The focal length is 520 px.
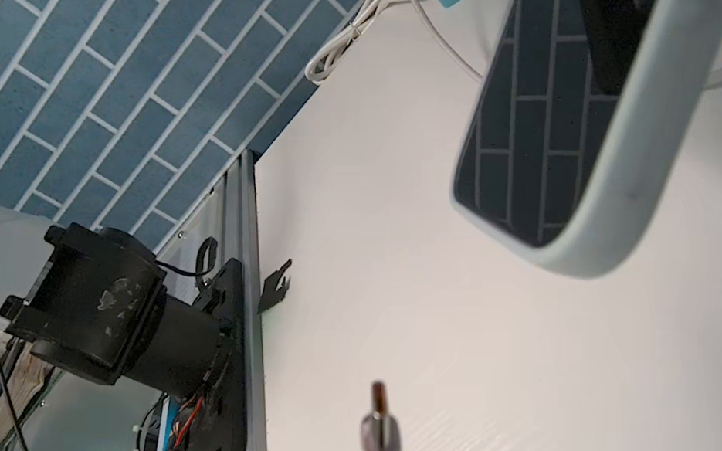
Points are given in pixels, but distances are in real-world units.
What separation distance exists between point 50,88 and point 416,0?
1.378ft

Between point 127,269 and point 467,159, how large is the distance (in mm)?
283

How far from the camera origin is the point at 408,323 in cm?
28.4

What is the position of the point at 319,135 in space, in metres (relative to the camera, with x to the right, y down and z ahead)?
(-0.040, -0.082, 0.505)

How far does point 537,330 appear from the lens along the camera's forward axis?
0.22 meters

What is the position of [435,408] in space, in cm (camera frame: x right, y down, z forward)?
(3.4, 7.8, 24.3)

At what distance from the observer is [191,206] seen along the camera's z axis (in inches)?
27.26

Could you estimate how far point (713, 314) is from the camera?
0.18m

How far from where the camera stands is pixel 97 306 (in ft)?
1.09

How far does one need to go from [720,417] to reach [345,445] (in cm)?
17.2

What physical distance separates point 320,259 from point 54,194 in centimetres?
44.1

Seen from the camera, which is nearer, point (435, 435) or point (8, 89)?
point (435, 435)

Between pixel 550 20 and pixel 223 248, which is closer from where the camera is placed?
pixel 550 20

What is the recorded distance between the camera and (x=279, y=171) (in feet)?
1.75

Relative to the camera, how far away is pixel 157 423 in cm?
43.5

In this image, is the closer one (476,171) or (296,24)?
(476,171)

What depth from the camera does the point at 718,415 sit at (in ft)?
0.53
